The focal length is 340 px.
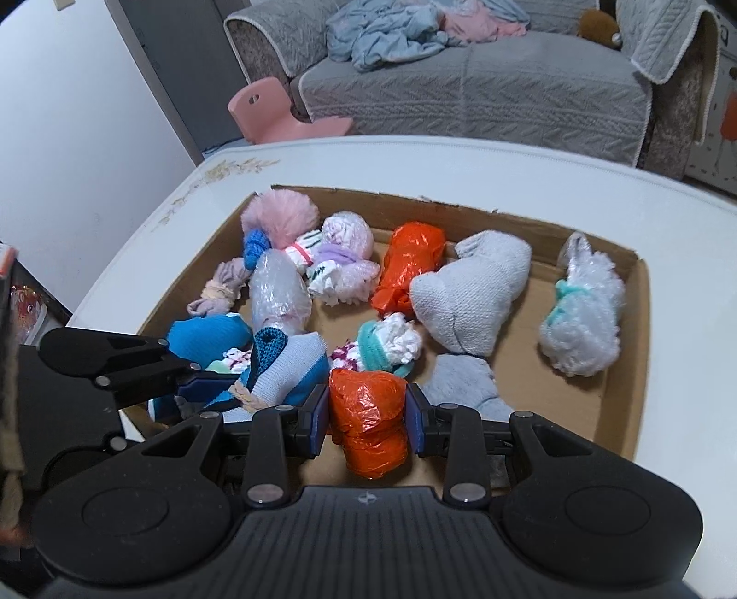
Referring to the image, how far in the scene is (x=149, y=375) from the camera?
137 millimetres

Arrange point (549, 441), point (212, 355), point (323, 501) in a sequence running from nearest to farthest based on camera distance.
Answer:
point (323, 501) → point (549, 441) → point (212, 355)

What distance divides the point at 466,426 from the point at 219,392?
14.0cm

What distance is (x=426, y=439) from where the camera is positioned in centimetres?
9.8

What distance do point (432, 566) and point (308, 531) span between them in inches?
0.80

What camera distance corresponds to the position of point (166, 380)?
147 mm

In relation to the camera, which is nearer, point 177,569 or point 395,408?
point 177,569

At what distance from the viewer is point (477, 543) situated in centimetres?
4.3

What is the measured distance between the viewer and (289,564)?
0.040 meters

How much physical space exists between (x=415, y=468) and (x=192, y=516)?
0.134 metres

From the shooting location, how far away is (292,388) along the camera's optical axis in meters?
0.168

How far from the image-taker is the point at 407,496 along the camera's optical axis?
0.058 m

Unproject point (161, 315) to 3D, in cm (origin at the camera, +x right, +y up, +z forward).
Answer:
(-16.1, 0.7, 22.4)

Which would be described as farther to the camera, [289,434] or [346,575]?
[289,434]

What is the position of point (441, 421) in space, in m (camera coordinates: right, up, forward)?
(0.021, -0.030, 0.103)

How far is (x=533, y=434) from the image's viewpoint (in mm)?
79

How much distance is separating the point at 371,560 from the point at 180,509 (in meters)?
0.034
